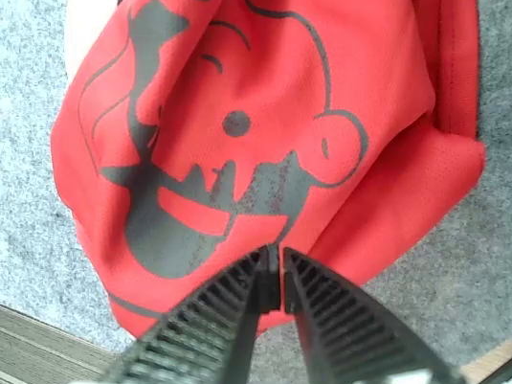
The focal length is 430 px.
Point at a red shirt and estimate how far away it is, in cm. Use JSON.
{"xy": [259, 115], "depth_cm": 15.0}
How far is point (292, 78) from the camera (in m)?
0.151
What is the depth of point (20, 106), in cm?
27.3
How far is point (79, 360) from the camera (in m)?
1.144
